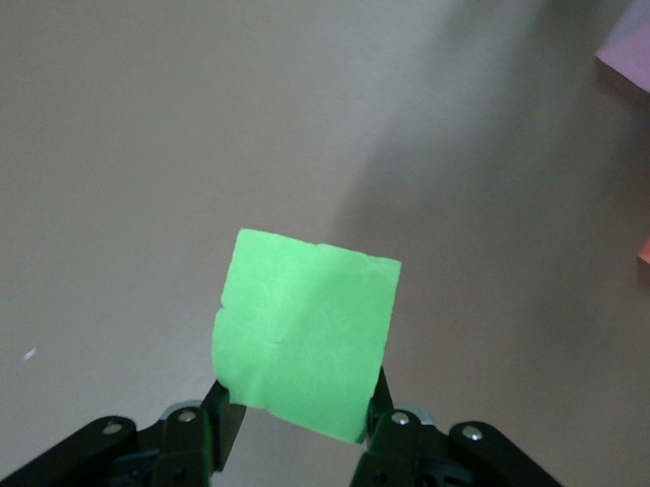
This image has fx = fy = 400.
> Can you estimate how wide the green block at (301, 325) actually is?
5.7 centimeters.
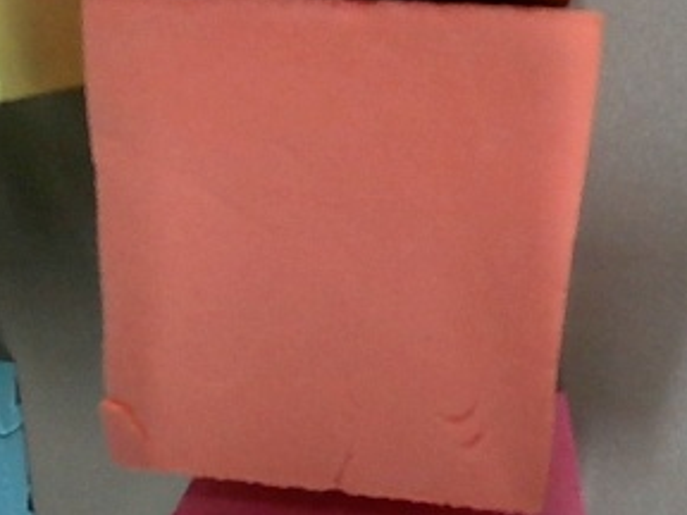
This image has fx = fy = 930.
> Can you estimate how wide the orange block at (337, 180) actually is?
5.5 centimeters.
